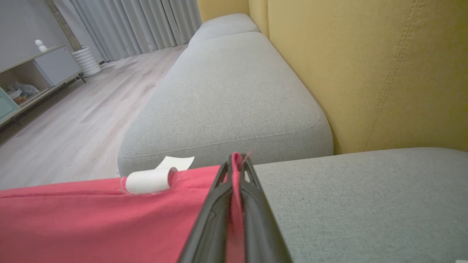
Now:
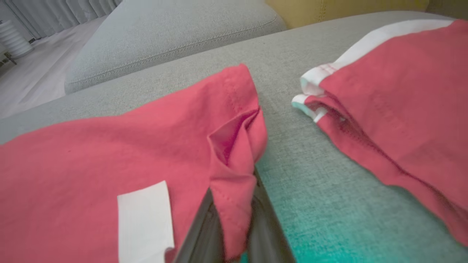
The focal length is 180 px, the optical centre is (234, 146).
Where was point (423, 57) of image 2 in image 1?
out of view
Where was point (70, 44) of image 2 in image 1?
[132, 72]
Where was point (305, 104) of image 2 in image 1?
out of view
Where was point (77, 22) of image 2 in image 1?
[141, 52]
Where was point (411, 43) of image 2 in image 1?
out of view
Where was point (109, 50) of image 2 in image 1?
[161, 133]
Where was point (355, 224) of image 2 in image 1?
out of view
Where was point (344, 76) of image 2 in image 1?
out of view
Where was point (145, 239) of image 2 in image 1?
out of view
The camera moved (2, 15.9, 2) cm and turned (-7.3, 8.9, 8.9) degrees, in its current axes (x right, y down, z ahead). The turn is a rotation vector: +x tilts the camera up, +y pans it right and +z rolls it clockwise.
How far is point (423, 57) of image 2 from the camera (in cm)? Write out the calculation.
Same point in image 1: out of view, so can't triangulate
Depth by eye ~ 9.6 cm
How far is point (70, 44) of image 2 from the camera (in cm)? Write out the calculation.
Same point in image 1: (132, 72)
Lens distortion: too large to triangulate
Depth by eye ~ 191.5 cm
